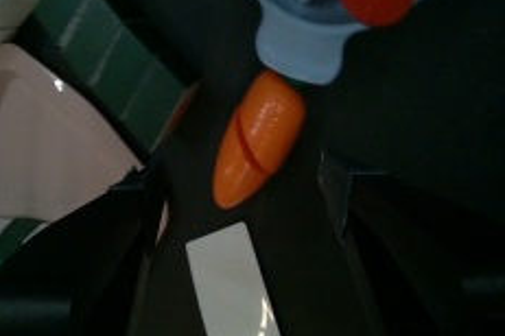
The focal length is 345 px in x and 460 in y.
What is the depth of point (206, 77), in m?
0.225
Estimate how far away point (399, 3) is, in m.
0.135
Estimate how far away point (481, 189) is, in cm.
20.4
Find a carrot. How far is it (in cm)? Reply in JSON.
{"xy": [257, 142], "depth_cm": 19.5}
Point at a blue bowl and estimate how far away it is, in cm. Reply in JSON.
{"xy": [322, 16], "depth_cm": 16.8}
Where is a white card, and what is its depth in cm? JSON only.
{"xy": [236, 312], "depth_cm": 24.5}
